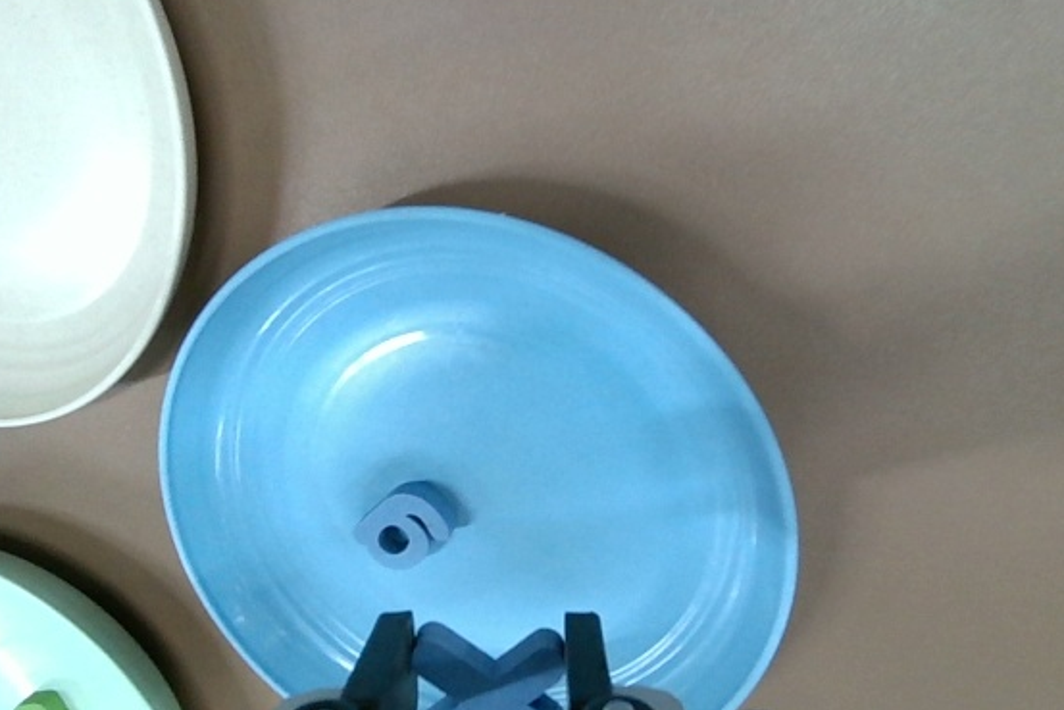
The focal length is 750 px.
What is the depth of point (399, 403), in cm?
23.3
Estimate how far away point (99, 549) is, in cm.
29.5
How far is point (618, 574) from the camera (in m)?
0.236
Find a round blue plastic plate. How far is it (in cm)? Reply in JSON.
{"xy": [476, 355], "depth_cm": 22.1}
